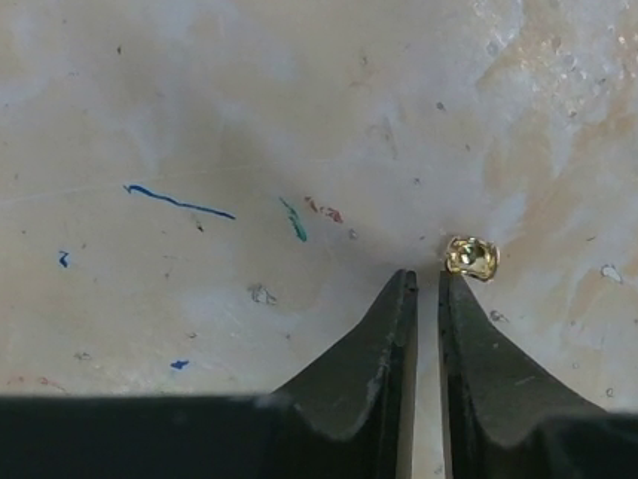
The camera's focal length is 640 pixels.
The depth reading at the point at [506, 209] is 15 centimeters.
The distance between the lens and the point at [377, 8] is 14 centimeters.
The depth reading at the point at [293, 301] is 16 centimeters.
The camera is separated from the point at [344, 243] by 15 centimeters.
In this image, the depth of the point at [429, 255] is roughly 15 centimeters.
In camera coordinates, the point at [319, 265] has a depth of 15 centimeters.
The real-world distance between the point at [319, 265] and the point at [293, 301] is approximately 1 centimeter.
